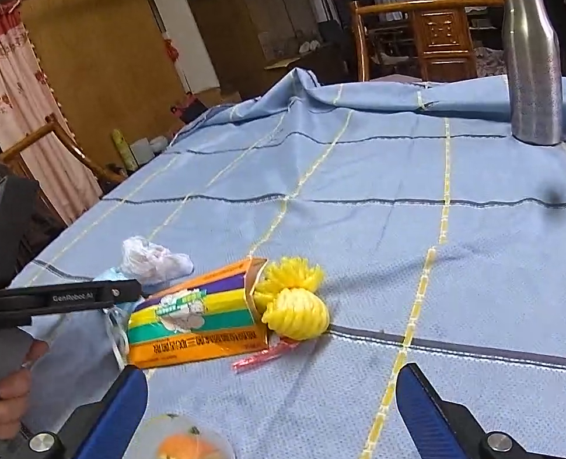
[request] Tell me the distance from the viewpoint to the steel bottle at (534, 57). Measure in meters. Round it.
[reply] The distance from the camera to the steel bottle at (534, 57) is 0.30 meters.
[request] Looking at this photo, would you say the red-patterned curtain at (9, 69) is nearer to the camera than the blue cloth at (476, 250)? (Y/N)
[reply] N.
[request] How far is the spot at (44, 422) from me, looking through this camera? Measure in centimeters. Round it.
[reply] In this image, the depth of the spot at (44, 422) is roughly 20 centimeters.
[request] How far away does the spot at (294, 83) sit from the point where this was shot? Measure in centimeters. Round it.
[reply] The distance from the camera to the spot at (294, 83) is 69 centimeters.
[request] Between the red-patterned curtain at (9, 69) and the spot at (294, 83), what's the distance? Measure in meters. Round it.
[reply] The red-patterned curtain at (9, 69) and the spot at (294, 83) sit about 1.65 meters from each other.
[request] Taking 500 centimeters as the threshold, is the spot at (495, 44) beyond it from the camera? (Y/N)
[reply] N.
